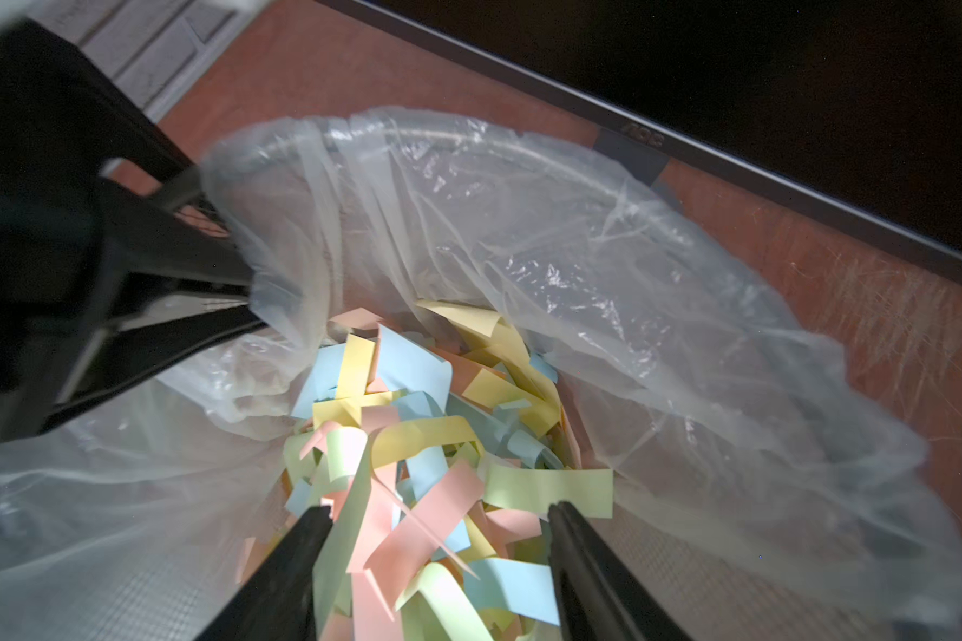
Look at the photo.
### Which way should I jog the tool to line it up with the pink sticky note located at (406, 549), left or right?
left

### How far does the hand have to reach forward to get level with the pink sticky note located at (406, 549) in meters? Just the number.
0.039

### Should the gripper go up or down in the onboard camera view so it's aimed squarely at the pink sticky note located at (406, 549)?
down

